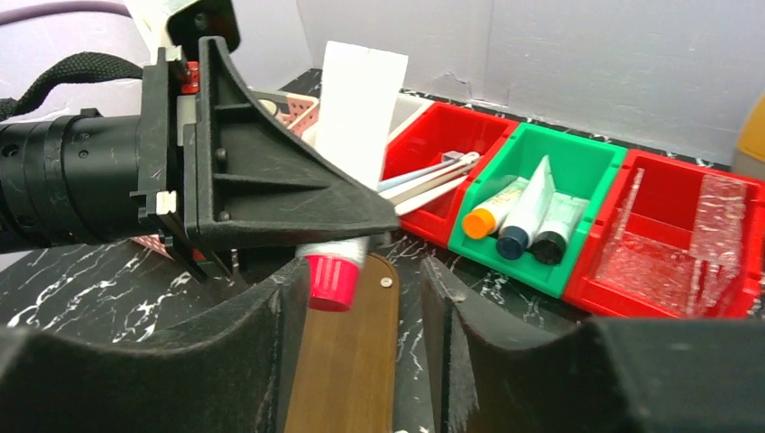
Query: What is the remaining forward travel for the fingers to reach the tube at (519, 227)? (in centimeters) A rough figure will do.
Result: Around 14 cm to go.
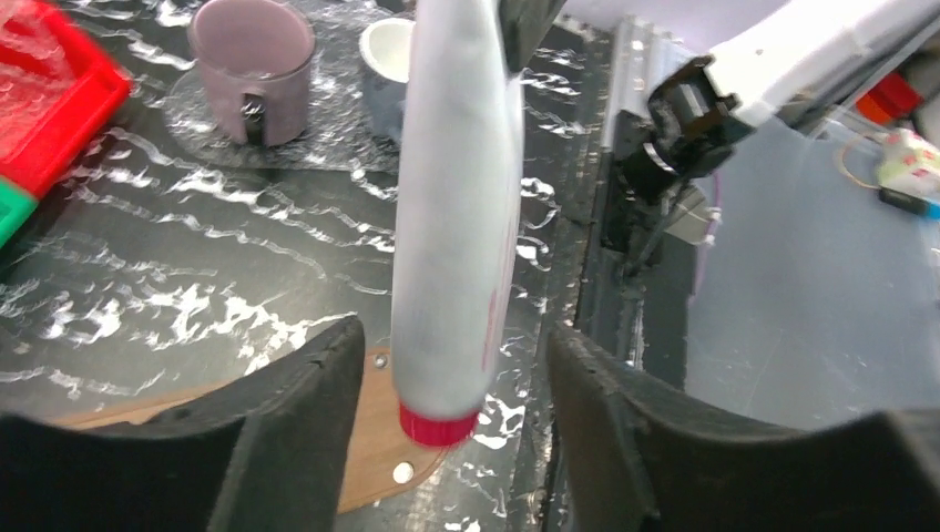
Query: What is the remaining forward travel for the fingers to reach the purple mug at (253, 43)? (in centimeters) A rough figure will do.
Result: Around 30 cm to go.
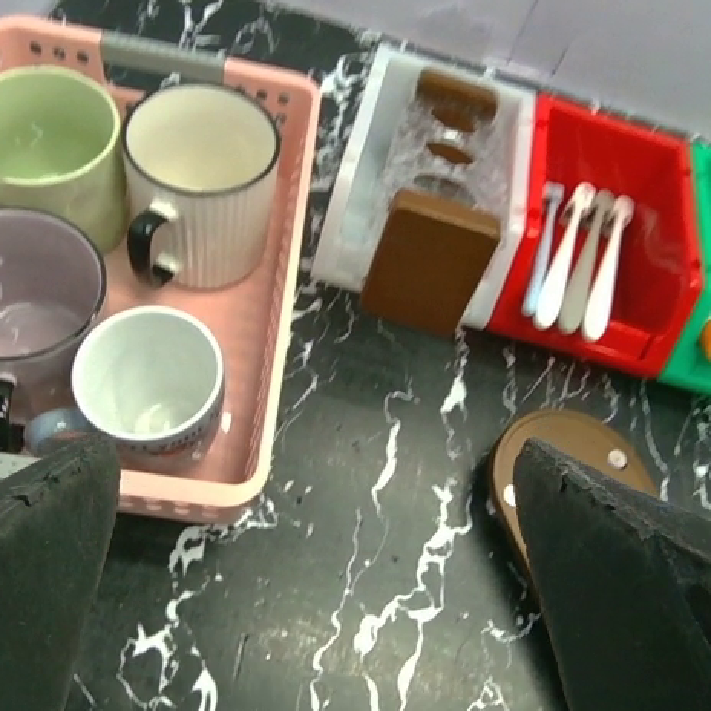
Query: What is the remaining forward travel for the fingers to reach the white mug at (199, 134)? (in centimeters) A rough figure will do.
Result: Around 29 cm to go.
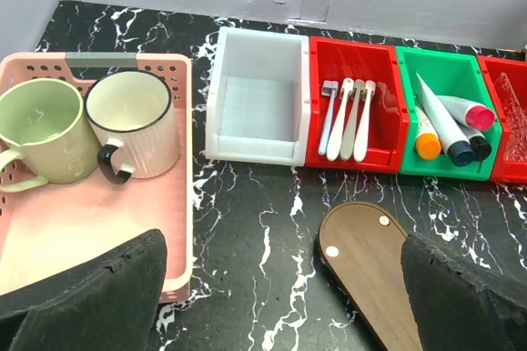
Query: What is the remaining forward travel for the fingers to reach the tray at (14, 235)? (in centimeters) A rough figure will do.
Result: Around 15 cm to go.
